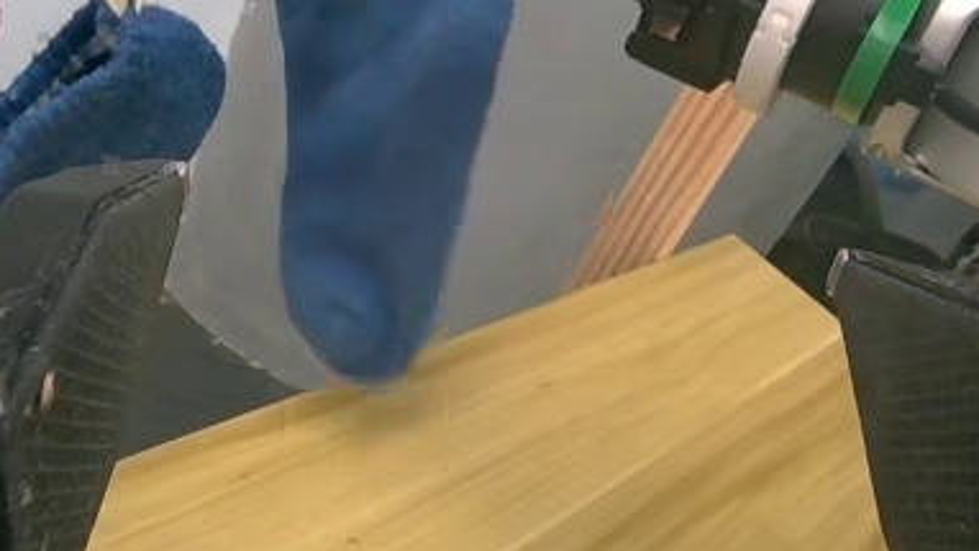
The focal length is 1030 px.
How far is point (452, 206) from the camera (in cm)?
40.0
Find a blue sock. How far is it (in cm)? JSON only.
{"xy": [393, 44], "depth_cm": 34.7}
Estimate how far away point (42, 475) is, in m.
0.07
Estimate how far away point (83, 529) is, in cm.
7.9
